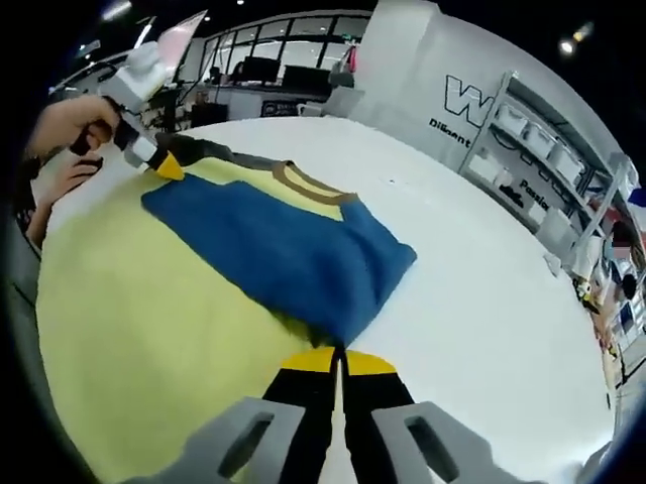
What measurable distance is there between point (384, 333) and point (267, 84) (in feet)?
10.296

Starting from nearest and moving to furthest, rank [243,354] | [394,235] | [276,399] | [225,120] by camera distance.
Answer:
[276,399] → [243,354] → [394,235] → [225,120]

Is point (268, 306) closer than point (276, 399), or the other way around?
point (276, 399)

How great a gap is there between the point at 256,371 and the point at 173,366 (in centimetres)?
5.8

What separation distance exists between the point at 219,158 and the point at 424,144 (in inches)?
37.84

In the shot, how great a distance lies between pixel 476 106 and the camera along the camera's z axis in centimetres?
156.5

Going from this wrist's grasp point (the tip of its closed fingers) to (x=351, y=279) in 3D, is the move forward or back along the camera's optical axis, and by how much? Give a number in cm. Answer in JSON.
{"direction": "forward", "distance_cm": 4.1}

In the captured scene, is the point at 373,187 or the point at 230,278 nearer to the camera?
the point at 230,278

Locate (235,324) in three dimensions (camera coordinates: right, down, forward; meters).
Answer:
(-0.068, 0.049, 0.130)

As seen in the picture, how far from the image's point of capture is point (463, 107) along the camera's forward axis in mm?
1665

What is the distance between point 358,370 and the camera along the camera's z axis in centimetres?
8.3

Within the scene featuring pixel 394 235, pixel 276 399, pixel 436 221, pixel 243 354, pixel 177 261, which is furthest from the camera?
pixel 436 221

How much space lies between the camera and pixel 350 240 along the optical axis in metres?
0.212

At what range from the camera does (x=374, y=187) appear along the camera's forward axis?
1.167ft

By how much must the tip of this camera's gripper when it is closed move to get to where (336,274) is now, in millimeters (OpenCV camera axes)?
(-10, -37, 44)

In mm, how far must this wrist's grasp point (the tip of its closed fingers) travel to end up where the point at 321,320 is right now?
26

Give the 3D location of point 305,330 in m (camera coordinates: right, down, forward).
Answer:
(-0.021, 0.055, 0.143)

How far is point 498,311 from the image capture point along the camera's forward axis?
21.8 cm

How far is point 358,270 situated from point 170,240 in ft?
0.583

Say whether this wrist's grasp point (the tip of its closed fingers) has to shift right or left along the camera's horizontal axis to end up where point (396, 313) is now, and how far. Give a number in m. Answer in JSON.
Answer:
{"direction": "right", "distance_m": 0.043}

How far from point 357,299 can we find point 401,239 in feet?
0.437

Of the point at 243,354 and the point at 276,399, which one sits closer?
the point at 276,399

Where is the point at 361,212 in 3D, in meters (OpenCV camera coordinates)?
(0.034, -0.051, 0.263)

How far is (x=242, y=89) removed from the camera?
5.064 feet

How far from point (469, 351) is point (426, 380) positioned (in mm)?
68

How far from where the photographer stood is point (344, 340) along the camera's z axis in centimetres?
13.2

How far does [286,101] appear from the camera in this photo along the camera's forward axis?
171.8 cm
